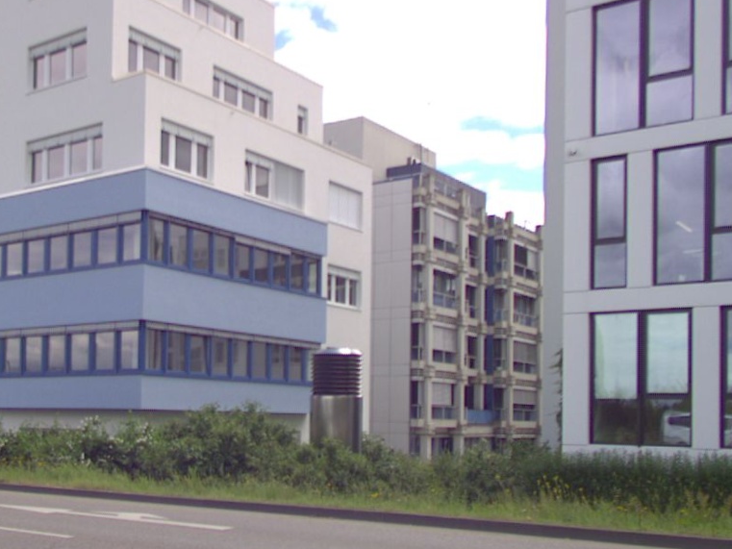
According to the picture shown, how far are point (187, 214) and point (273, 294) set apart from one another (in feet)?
18.9

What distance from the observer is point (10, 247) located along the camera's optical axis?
36935mm

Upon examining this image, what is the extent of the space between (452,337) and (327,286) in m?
23.1

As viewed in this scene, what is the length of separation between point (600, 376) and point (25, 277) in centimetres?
2129

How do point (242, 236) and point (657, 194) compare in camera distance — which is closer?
point (657, 194)

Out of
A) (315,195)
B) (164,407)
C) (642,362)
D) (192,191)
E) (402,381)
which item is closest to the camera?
(642,362)

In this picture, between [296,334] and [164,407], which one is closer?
[164,407]

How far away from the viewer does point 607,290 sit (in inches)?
925

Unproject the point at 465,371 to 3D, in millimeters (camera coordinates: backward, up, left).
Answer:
(-65622, -6322, -6333)

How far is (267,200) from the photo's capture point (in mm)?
40171

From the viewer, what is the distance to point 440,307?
213 ft

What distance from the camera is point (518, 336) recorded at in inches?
3016

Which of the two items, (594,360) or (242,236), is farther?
(242,236)

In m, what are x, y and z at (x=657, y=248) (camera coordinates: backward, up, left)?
(-23.25, 0.49, -6.32)

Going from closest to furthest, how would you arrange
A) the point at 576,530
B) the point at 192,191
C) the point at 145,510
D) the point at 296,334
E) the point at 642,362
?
1. the point at 576,530
2. the point at 145,510
3. the point at 642,362
4. the point at 192,191
5. the point at 296,334

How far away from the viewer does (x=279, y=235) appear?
38.6 m

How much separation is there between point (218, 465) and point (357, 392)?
463 centimetres

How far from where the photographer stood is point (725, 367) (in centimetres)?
2220

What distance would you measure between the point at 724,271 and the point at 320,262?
21.2 meters

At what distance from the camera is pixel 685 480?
68.9 ft

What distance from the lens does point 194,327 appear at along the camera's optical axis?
33580mm

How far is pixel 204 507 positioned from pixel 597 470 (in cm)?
1111

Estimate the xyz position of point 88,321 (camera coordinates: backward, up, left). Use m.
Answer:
(-32.53, -1.52, 9.64)
